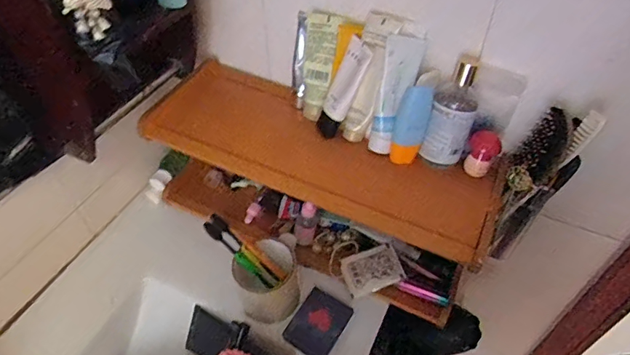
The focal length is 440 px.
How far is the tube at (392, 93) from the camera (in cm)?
56.7
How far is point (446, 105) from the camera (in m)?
0.535
